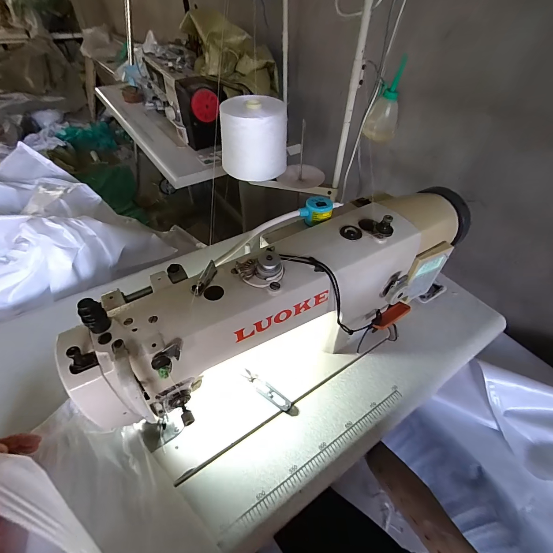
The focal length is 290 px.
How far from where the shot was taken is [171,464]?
14.98 inches

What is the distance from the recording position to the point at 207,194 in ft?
7.18

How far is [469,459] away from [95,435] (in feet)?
2.32

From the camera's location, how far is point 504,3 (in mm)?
586

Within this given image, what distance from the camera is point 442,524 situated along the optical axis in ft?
2.74

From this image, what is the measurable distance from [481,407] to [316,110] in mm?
1068

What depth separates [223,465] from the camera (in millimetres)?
387

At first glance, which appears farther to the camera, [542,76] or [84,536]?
[542,76]

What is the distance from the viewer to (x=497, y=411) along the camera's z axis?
0.61 meters

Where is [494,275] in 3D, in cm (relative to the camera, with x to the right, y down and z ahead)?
(64.1, -0.2, 84.4)

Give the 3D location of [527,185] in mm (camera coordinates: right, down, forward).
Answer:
(627, -226, 716)

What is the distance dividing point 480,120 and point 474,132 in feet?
0.09

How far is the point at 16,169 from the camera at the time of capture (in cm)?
101.0

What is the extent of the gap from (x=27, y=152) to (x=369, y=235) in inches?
49.00

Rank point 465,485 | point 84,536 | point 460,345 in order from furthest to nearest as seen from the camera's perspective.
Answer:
point 465,485, point 460,345, point 84,536

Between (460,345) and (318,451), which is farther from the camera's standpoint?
(460,345)

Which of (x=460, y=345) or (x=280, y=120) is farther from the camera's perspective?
(x=280, y=120)

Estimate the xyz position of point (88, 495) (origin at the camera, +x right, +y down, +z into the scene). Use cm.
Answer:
(-23.0, 26.8, 35.1)

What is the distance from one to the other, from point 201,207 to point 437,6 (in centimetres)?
181.5

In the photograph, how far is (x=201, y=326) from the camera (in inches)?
11.06

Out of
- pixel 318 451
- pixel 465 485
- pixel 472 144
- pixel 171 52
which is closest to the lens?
pixel 318 451

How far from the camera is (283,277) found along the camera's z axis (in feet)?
1.07

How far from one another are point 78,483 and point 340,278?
1.364ft
